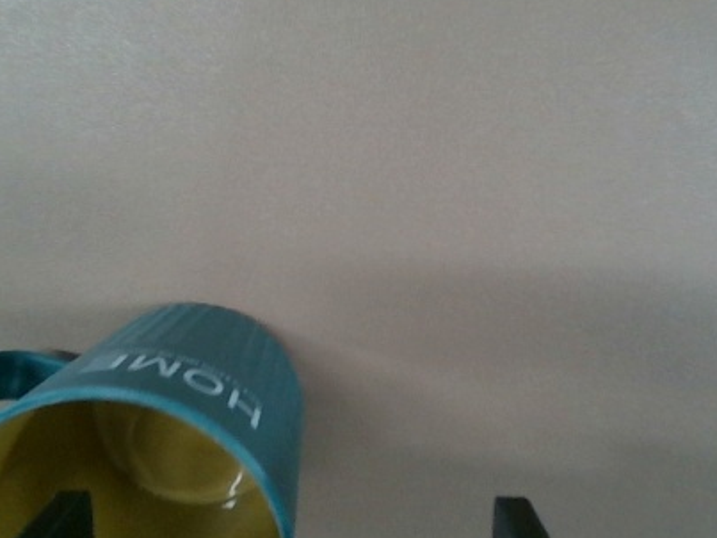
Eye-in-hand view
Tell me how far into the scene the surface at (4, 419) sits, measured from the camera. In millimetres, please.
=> 154
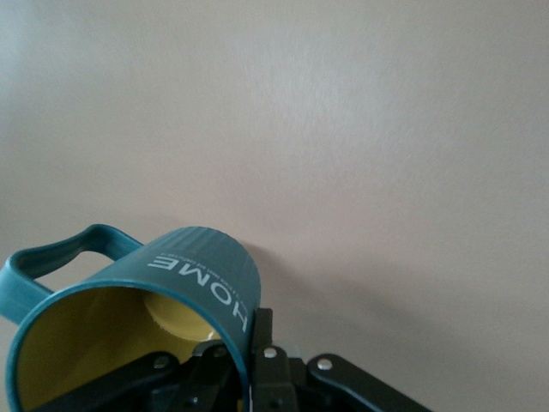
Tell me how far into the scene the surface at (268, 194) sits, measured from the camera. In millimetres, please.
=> 254
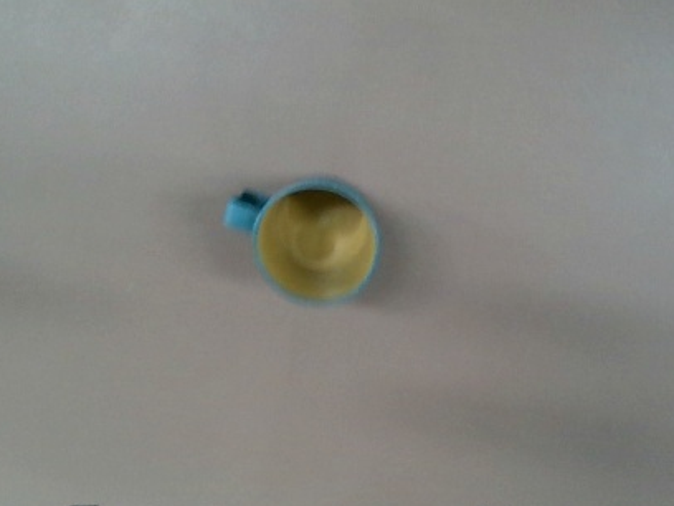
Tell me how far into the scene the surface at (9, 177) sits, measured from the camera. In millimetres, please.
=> 523
